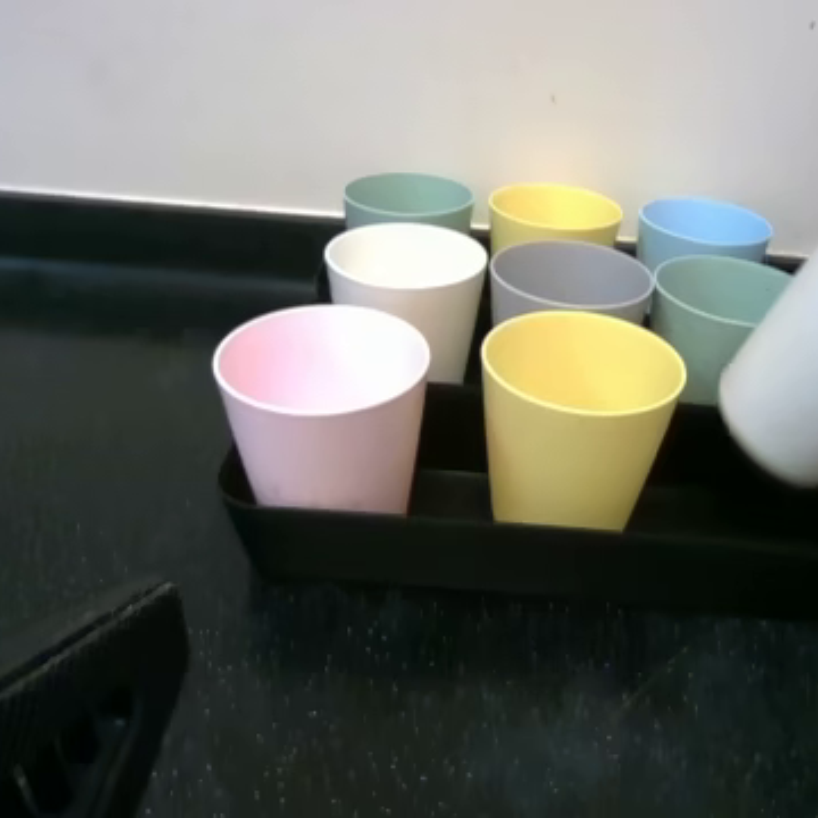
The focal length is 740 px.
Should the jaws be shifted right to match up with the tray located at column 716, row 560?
yes

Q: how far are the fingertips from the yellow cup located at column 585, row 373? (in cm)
It measures 22.8 cm.

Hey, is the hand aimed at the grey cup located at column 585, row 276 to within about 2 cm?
no

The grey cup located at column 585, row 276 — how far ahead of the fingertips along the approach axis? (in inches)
Still 11.8 in.

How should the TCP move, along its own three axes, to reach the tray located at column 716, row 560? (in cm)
It's 7.2 cm right, 9.7 cm down and 15.4 cm forward in the gripper's frame.

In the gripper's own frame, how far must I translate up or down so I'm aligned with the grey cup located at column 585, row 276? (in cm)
Move 3.3 cm down.

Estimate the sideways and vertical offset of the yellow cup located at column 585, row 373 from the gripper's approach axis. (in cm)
You'd move 2.4 cm right and 5.2 cm down.

